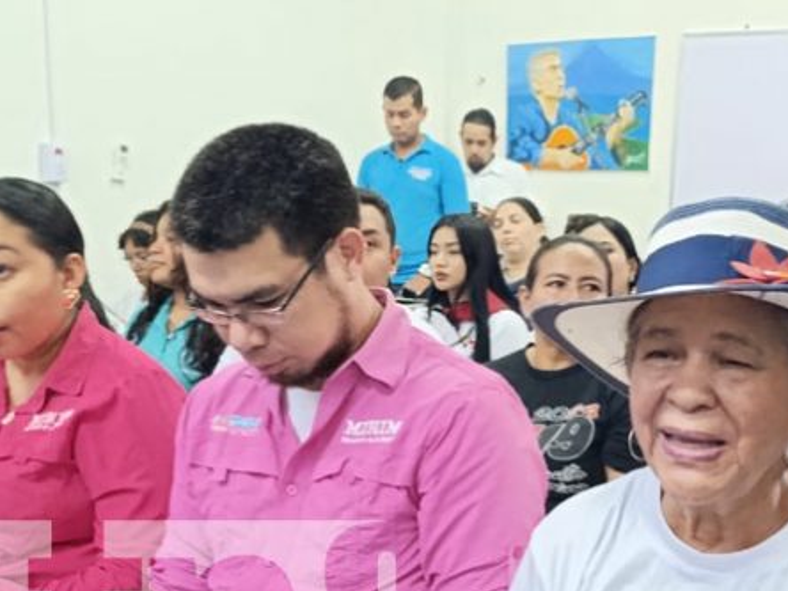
The real-world length of the black-framed eyeglasses at (x=258, y=309) comes to approximately 0.17 m.
Depth-wise, of the pink button-up shirt at (x=343, y=540) and the white wide-brim hat, the nearer is the white wide-brim hat.
Straight-line distance, the white wide-brim hat at (x=769, y=277) to the black-framed eyeglasses at (x=258, y=309): 0.59 m.
